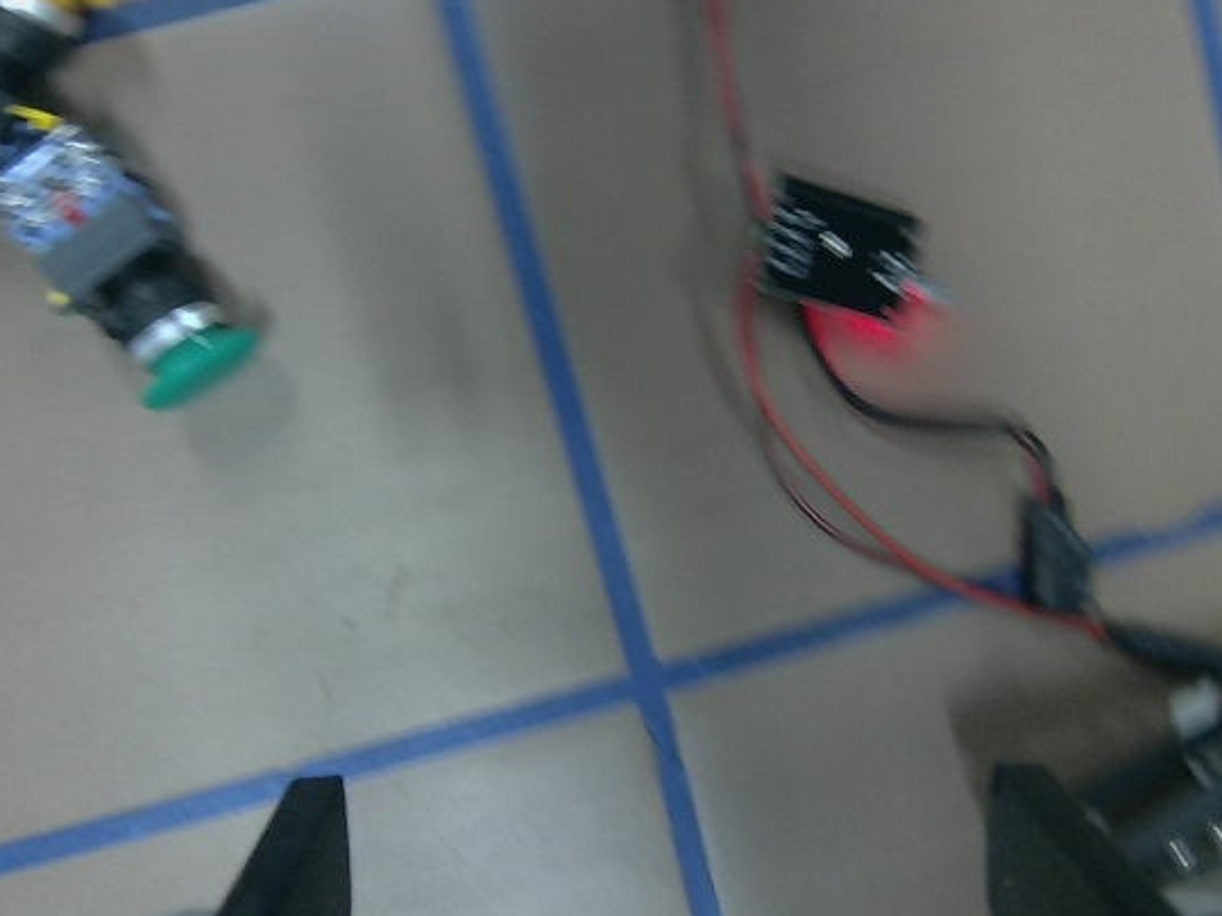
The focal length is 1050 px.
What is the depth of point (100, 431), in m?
0.33
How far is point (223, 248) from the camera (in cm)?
32.9
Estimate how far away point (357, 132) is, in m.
0.33
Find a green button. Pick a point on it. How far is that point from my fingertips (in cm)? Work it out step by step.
Where the fingertips would meet: pixel (659, 793), depth ≈ 16.0 cm
Green button: pixel (211, 354), depth ≈ 30.0 cm
Ahead = object depth - fingertip depth = 30.0 - 16.0 = 14.0 cm
Right of the fingertips ≈ -11.7 cm
Down from the fingertips ≈ -7.5 cm
Straight-line distance = √(ahead² + right² + down²) = √(14.0² + (-11.7)² + (-7.5)²) = 19.7 cm
